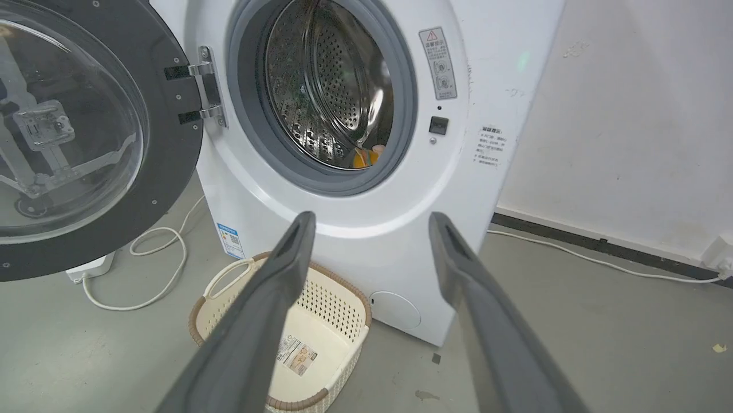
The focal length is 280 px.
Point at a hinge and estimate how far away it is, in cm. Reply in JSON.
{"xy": [202, 70], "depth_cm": 47.3}
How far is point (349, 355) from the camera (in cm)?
42.7
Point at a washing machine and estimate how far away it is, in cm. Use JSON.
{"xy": [342, 105], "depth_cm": 82.7}
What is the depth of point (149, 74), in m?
0.415
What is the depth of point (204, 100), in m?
0.496
